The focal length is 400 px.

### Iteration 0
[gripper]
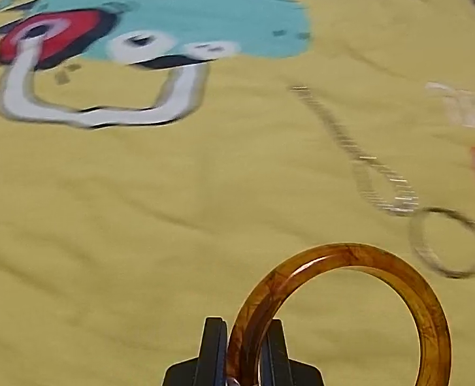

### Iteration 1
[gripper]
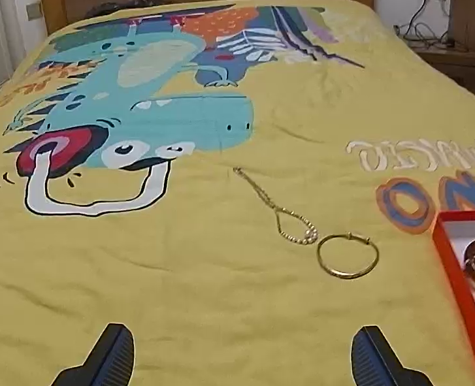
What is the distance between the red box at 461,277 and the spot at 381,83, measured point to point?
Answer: The direct distance between the red box at 461,277 and the spot at 381,83 works out to 69.5 cm.
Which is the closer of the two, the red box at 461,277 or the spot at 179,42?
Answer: The red box at 461,277 and the spot at 179,42 differ in depth, and the closer of them is the red box at 461,277.
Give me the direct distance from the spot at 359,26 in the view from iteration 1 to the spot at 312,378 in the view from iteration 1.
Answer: The distance separating the spot at 359,26 in the view from iteration 1 and the spot at 312,378 in the view from iteration 1 is roughly 133.0 cm.
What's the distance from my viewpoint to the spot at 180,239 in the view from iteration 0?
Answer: Measured from the camera, the spot at 180,239 in the view from iteration 0 is 27.7 cm away.
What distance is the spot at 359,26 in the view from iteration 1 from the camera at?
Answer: The spot at 359,26 in the view from iteration 1 sits 132.9 cm from the camera.
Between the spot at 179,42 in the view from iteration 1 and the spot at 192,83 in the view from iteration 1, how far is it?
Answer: The vector from the spot at 192,83 in the view from iteration 1 to the spot at 179,42 in the view from iteration 1 has a length of 42.7 cm.
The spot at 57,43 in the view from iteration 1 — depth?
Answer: From the look of it, the spot at 57,43 in the view from iteration 1 is 139.4 cm from the camera.
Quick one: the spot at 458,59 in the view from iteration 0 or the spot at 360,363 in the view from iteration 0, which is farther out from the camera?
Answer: Between the spot at 458,59 in the view from iteration 0 and the spot at 360,363 in the view from iteration 0, the one that lies farther from the camera is the spot at 458,59 in the view from iteration 0.
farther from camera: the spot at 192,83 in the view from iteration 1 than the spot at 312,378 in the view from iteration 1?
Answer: Yes.
